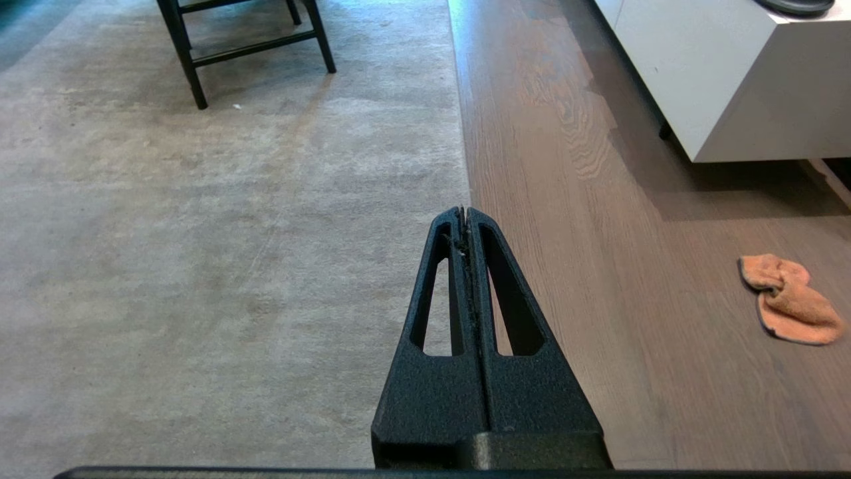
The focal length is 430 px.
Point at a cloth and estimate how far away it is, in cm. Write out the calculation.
Pixel: (787, 301)
Endpoints: (759, 255), (816, 345)
Apparent size = sqrt((816 - 759)^2 + (345 - 255)^2) = 107 px
Actual size ≈ 19.6 cm
Distance from the camera = focal length * actual size / apparent size = 430 * 19.6 / 107 = 78.8 cm
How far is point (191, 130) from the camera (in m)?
1.197
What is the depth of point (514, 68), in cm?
135.6
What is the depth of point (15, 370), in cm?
78.3
